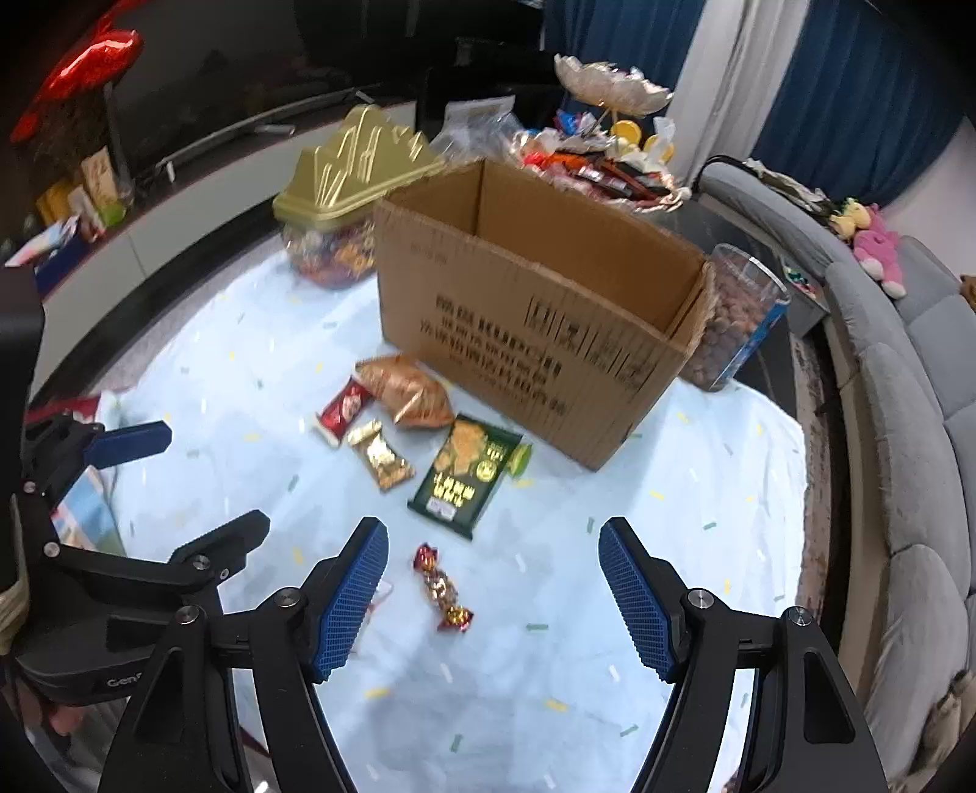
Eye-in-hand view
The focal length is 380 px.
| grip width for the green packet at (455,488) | 1.9 inches |
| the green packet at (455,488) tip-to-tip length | 3.3 inches |
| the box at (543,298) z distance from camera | 8.2 inches |
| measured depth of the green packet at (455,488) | 10.5 inches |
